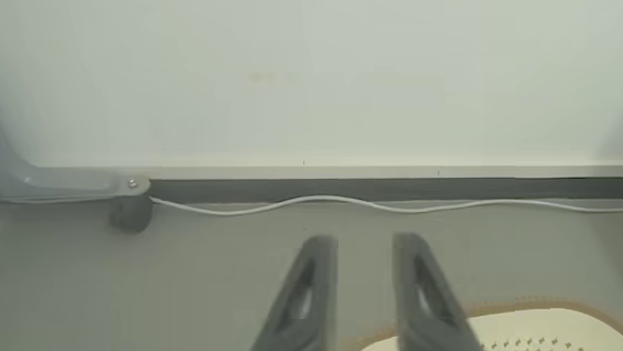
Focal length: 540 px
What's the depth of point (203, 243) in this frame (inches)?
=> It's roughly 31.8 inches from the lens.
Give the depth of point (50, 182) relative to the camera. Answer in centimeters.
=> I'd estimate 81.4 centimeters.
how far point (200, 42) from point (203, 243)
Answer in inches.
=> Around 11.1 inches, point to point.
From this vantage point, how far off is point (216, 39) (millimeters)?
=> 732 millimeters or so.
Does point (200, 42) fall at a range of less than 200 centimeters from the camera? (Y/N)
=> Y
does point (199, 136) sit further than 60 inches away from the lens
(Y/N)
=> N
